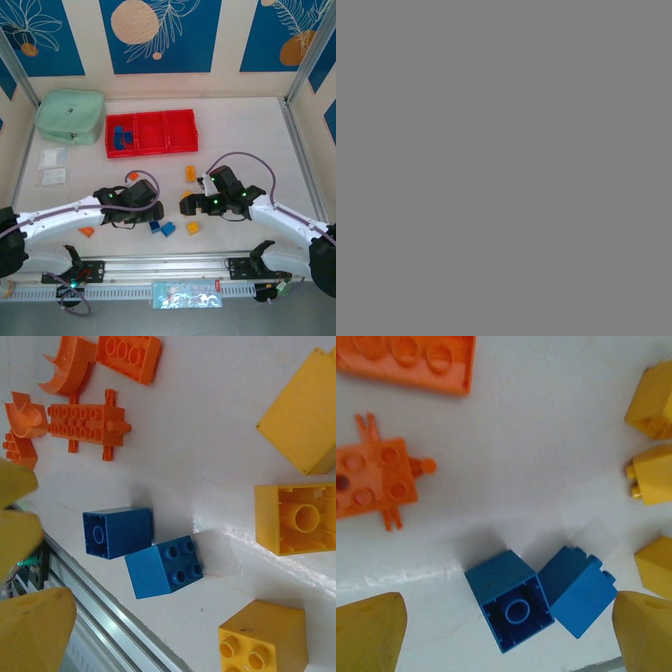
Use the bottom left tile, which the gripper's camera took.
[request] how far till the fingertips are even with the hollow yellow brick at pixel (297,518)
Report lengths in inches. Digits only.
[reply] 1.7
[request] From the jaws, how far left or right is the hollow yellow brick at pixel (297,518)? Report lengths in inches. Digits only. Use signs: + is right.
[reply] +1.6
